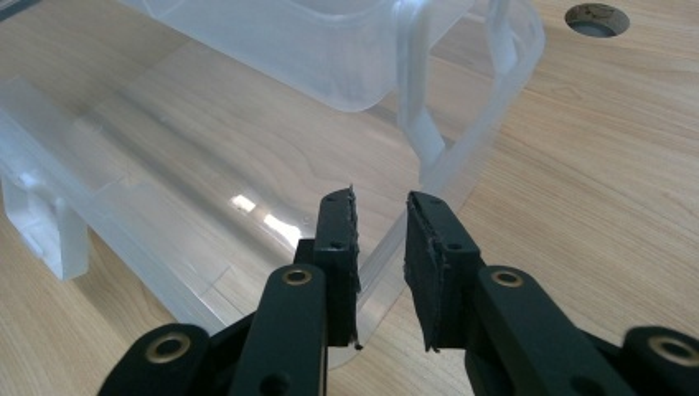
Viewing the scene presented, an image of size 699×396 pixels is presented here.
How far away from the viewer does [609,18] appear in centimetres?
30.8

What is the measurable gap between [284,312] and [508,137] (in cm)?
23.4

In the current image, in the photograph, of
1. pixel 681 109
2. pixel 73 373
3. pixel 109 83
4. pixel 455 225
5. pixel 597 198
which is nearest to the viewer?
pixel 455 225

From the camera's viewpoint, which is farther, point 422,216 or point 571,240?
point 571,240

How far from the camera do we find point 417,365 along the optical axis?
0.180 metres

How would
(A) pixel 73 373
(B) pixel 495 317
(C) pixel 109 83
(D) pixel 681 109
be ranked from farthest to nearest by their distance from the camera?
1. (C) pixel 109 83
2. (D) pixel 681 109
3. (A) pixel 73 373
4. (B) pixel 495 317

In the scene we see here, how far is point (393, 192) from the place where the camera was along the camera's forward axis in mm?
236

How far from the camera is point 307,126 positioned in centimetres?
27.5

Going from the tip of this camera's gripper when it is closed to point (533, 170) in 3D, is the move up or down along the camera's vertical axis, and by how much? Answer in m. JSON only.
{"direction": "up", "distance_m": 0.024}

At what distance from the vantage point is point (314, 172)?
251mm

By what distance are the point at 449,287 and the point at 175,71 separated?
338 mm

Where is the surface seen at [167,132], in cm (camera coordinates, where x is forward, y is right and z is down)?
(28.6, -14.6, -5.2)

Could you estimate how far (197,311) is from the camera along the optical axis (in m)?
0.202

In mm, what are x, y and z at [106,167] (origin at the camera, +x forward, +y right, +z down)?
(273, -186, -23)

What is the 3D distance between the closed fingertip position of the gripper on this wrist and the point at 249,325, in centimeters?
5.6

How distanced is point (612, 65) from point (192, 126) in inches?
13.23

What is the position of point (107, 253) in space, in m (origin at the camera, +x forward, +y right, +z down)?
(0.232, -0.157, 0.036)

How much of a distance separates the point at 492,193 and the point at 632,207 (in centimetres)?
8.1

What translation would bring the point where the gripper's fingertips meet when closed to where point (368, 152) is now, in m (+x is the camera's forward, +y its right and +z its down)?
(0.143, 0.005, -0.039)

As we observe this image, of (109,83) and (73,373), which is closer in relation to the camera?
(73,373)

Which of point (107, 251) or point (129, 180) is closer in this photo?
point (107, 251)

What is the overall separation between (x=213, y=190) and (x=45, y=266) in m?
0.115

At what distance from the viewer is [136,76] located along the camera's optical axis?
1.083ft

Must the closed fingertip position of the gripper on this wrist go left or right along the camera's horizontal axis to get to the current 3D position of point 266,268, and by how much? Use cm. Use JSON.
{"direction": "left", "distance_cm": 5.9}

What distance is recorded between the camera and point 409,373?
178 mm

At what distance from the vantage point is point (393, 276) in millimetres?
201

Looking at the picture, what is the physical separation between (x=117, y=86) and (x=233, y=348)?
34.7 cm
